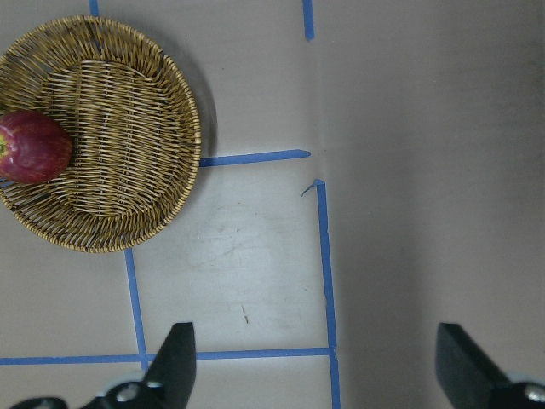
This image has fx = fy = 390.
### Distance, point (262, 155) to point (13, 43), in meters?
0.28 m

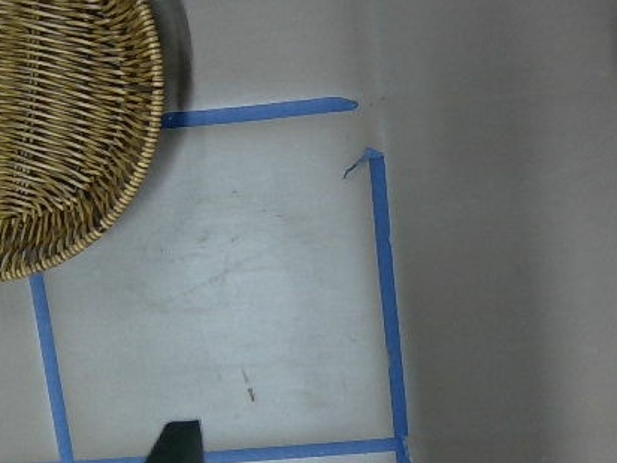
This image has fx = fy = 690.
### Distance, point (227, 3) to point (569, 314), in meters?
0.30 m

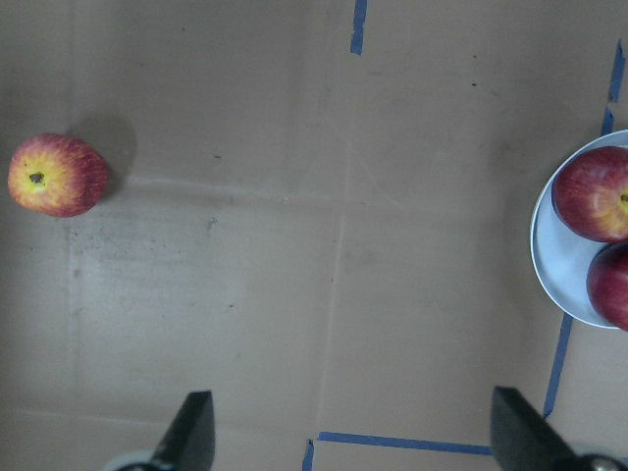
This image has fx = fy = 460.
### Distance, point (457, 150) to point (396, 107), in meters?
0.07 m

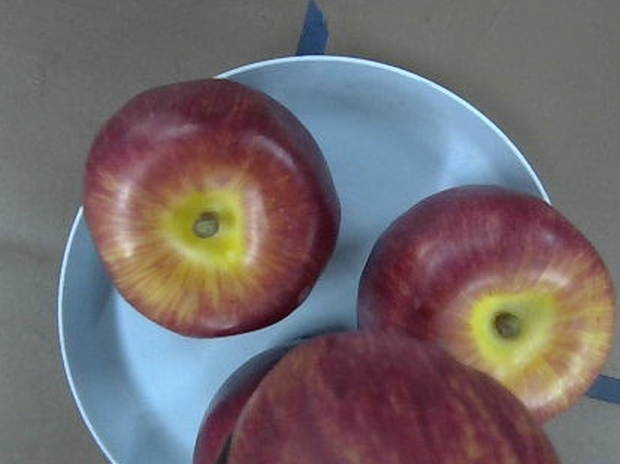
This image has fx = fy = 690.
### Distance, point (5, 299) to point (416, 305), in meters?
0.16 m

